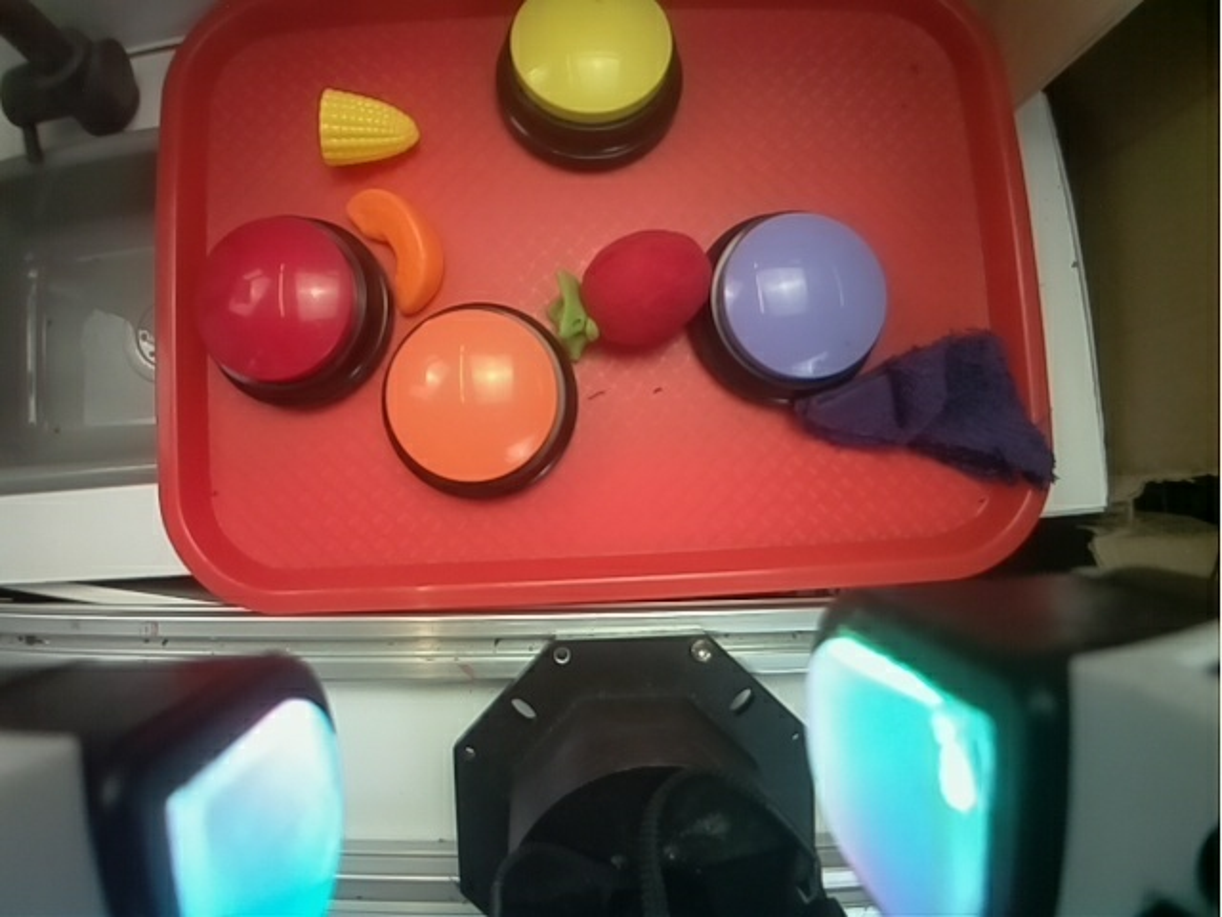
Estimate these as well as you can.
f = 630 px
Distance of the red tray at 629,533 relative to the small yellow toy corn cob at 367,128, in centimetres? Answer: Approximately 22 cm.
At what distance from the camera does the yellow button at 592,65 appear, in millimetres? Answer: 263 mm.
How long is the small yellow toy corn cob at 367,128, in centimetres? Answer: Approximately 4 cm.
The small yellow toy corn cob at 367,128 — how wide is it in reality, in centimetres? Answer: About 3 cm, judging by the image.
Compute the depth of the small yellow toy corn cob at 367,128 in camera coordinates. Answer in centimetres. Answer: About 28 cm from the camera.
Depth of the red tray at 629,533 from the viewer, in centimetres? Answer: Around 29 cm.
